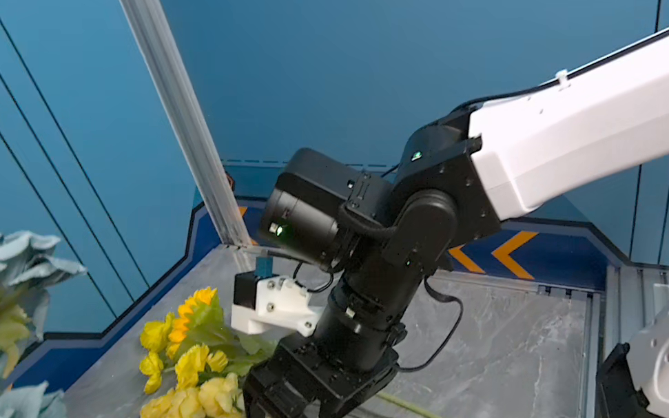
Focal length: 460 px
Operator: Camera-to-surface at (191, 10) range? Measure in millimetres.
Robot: From where the picture was taken, the surface at (191, 10) is about 787 millimetres away.
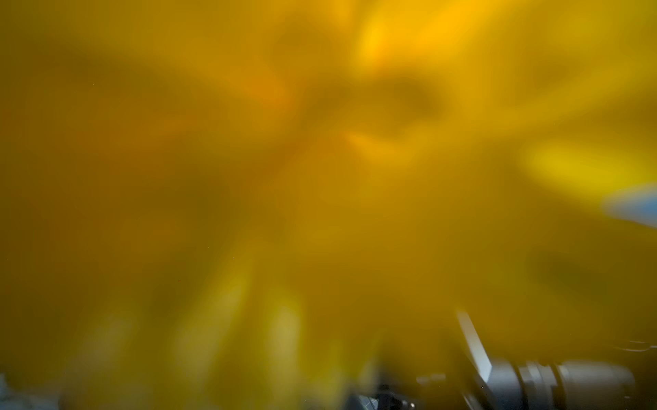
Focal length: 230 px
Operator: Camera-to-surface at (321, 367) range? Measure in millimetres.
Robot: From where the picture was taken, the surface at (321, 367) is about 74 millimetres away.
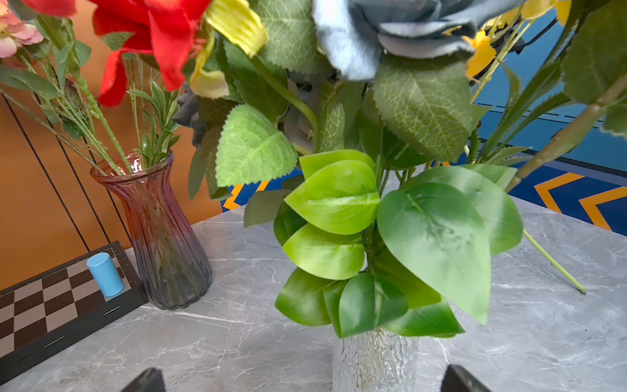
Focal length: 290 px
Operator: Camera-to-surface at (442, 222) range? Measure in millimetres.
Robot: From where the picture was taken, the surface at (442, 222) is about 136 millimetres away.
